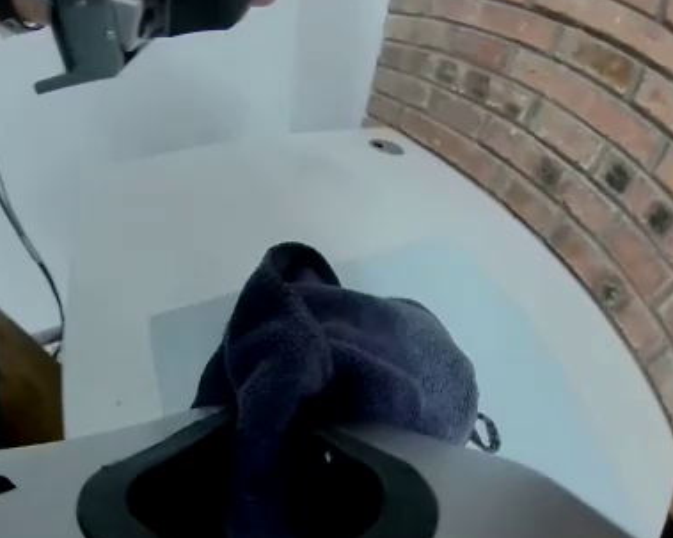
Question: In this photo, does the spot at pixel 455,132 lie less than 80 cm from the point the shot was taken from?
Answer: Yes.

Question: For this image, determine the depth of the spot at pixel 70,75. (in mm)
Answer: Roughly 80 mm.

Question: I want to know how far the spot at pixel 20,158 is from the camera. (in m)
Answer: Roughly 0.283 m.

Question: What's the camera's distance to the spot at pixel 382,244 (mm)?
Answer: Roughly 307 mm.

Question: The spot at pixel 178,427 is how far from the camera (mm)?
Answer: Roughly 70 mm.

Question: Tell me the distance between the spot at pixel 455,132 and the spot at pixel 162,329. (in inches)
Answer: Roughly 21.9 in.

